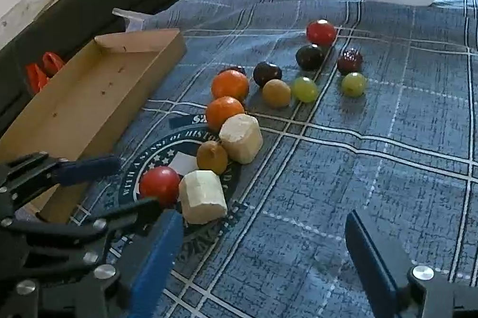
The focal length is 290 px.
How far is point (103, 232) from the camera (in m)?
0.139
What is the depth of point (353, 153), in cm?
21.5
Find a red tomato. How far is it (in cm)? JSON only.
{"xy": [320, 32], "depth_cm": 30.5}
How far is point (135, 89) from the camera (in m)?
0.312
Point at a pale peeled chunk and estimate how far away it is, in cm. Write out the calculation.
Position in the image: (201, 195)
Opposite edges: (194, 170), (207, 222)
Apparent span = √((207 − 194)² + (222 − 170)²) = 54 px
Actual span ≈ 3.8 cm
Depth = focal length × actual span ÷ apparent span = 290 × 3.8 ÷ 54 = 20.4 cm
